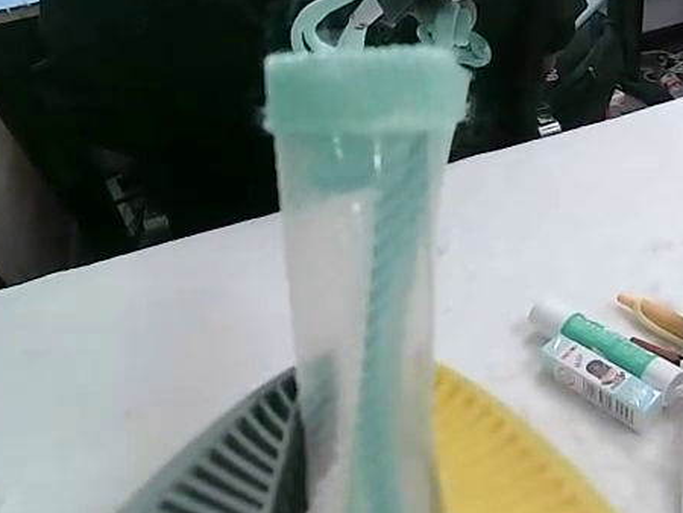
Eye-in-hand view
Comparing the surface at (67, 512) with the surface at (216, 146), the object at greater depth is the surface at (216, 146).
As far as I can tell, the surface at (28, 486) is 35 cm from the camera.
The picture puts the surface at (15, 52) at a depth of 136 cm.
